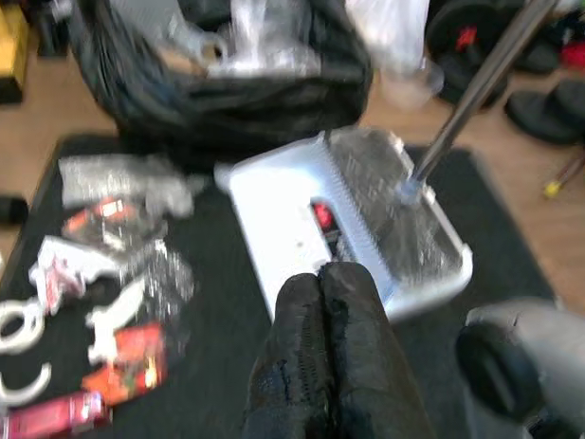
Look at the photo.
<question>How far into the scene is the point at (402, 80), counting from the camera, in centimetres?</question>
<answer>The point at (402, 80) sits about 104.2cm away.</answer>
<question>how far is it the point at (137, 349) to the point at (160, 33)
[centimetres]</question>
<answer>It's about 55.0cm.</answer>
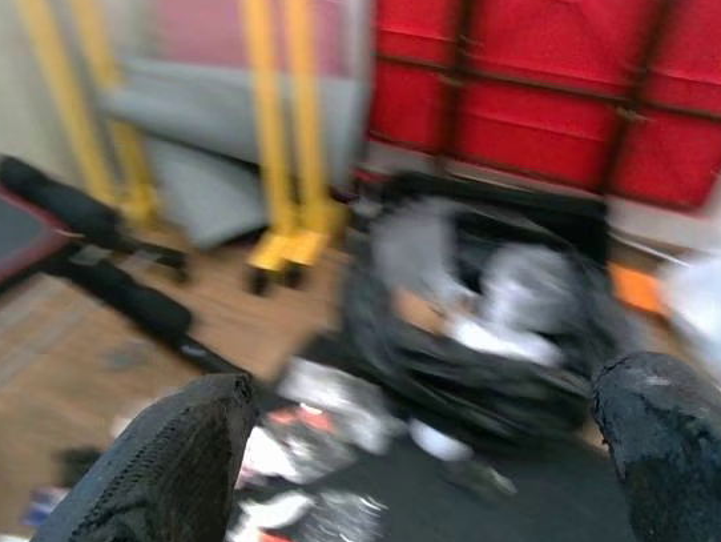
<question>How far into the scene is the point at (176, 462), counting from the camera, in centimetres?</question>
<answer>The point at (176, 462) sits about 7.4cm away.</answer>
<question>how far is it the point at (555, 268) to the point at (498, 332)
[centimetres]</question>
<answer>It's about 15.2cm.</answer>
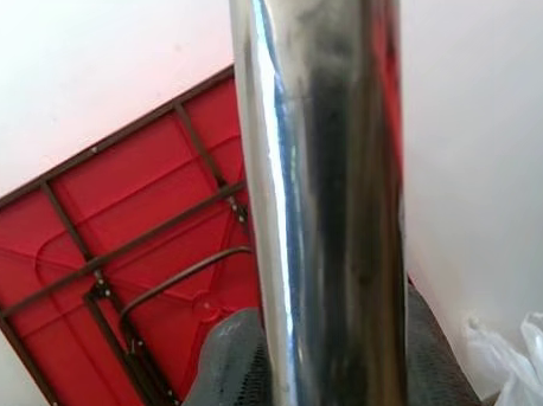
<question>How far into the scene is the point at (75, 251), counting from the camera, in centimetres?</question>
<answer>The point at (75, 251) sits about 105.0cm away.</answer>
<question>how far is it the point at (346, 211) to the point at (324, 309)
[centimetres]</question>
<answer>It's about 1.3cm.</answer>
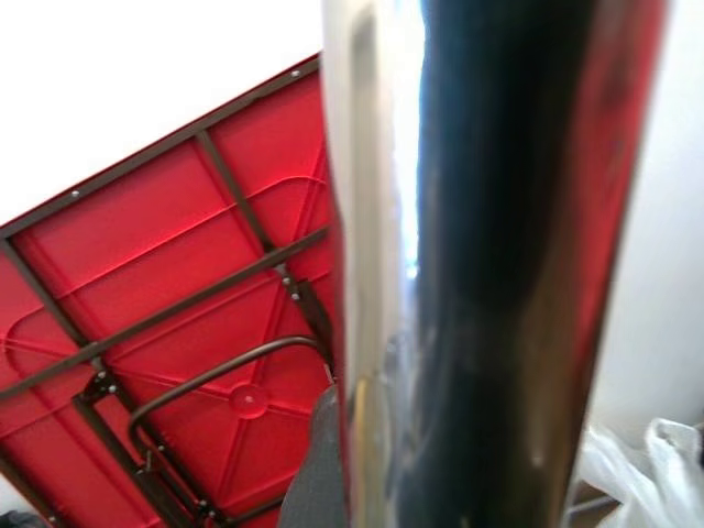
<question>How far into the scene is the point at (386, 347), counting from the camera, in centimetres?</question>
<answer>The point at (386, 347) sits about 14.3cm away.</answer>
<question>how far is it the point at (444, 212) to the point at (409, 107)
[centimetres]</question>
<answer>It's about 3.4cm.</answer>
